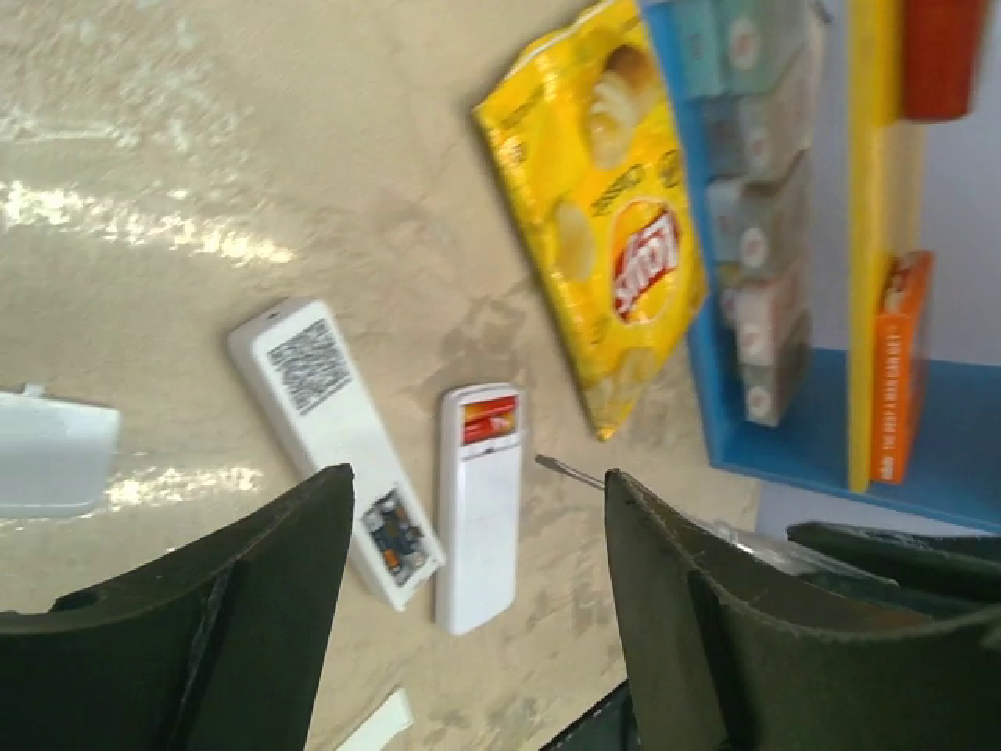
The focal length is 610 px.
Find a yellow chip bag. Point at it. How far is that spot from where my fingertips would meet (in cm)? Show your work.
Where the fingertips would meet: at (476, 481), depth ~ 14.8 cm
Yellow chip bag: at (579, 121), depth ~ 35.2 cm
Forward = object depth - fingertip depth = 35.2 - 14.8 = 20.4 cm
Right of the fingertips ~ 4.8 cm
Down from the fingertips ~ -17.5 cm
Total distance = sqrt(forward**2 + right**2 + down**2) = sqrt(20.4**2 + 4.8**2 + (-17.5)**2) = 27.3 cm
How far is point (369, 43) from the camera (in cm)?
25.0
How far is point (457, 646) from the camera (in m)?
0.351
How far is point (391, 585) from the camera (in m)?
0.276
